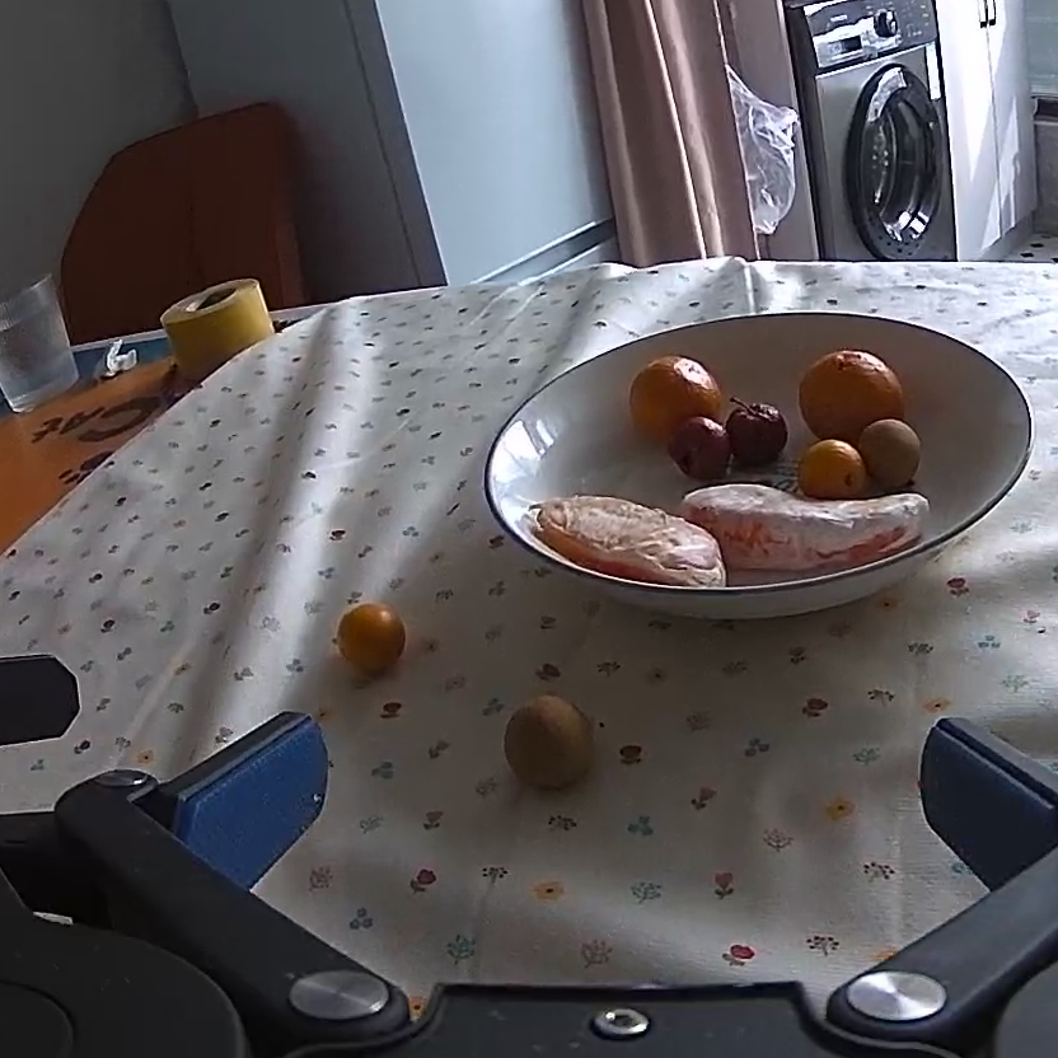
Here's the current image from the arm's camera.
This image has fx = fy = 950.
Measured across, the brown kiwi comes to 3 cm.
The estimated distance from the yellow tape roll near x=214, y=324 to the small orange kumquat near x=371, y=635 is 41 cm.
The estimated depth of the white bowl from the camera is 35 cm.
